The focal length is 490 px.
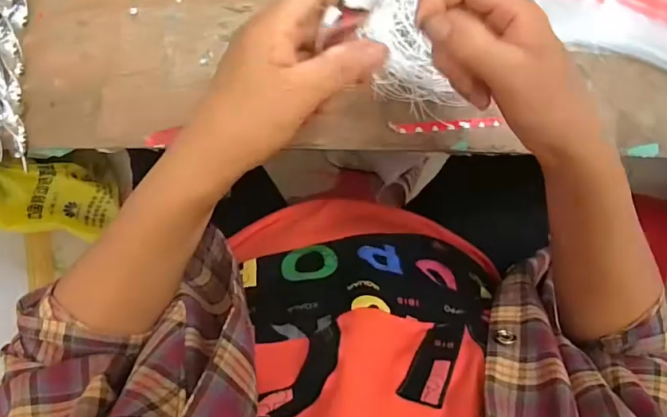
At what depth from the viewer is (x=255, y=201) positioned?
0.569m

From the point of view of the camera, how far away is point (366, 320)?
0.295 m

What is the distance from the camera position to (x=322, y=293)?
33.7 cm

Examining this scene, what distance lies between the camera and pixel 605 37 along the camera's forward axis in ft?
1.147

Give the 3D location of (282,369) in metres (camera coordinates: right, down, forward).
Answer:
(-0.026, 0.090, 0.264)

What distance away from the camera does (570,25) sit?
0.346m

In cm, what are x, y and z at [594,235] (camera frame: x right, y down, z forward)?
(16.0, 1.9, 26.8)

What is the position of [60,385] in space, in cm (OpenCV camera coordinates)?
(-15.2, 10.7, 23.9)

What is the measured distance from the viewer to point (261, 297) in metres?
0.338

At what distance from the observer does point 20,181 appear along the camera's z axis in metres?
0.815

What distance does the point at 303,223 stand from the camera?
409 millimetres

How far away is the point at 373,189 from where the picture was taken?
1.070m
